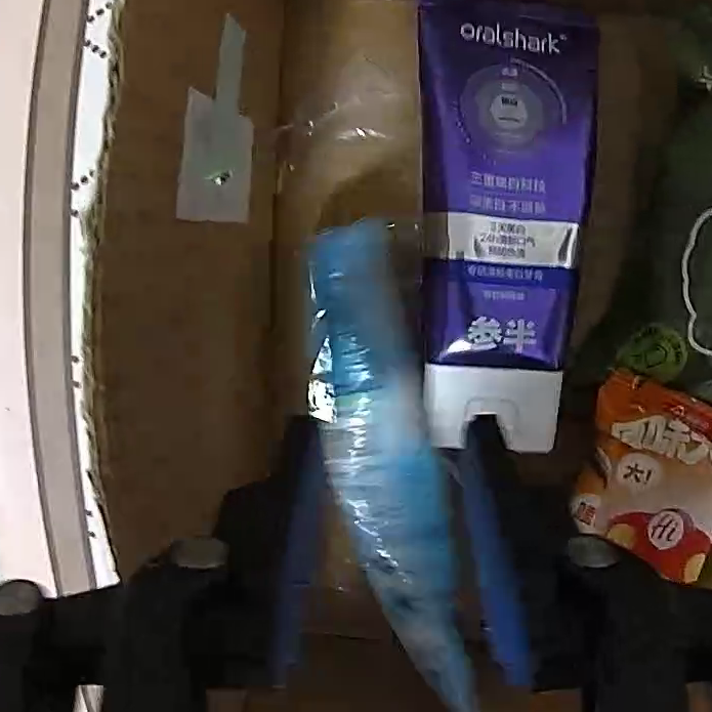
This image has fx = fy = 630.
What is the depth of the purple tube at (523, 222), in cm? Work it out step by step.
Actual span: about 4.8 cm
Edge pixels: (424, 222), (583, 222)
Span in pixels = 583 - 424 = 159 px
Distance = focal length * actual span / span in pixels = 630 * 4.8 / 159 = 19.0 cm
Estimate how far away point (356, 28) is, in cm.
19.7
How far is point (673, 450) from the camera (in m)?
0.168
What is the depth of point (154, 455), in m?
0.126
